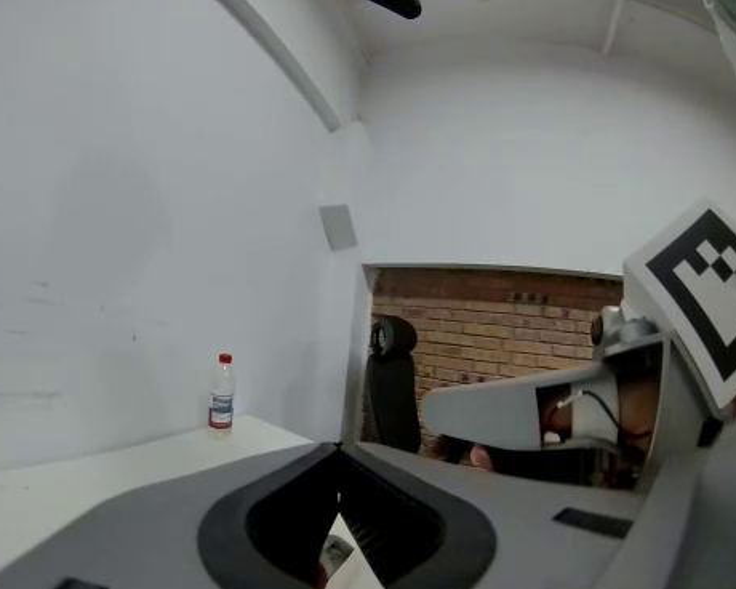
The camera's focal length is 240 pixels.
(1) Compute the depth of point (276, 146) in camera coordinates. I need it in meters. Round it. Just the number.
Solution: 0.85
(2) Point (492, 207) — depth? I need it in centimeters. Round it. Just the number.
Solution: 111
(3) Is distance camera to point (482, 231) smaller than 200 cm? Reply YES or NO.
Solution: YES
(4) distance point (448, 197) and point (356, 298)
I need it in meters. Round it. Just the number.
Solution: 0.70
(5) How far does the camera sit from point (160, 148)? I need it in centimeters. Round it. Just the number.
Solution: 43
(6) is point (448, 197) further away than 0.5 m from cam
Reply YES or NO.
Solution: YES
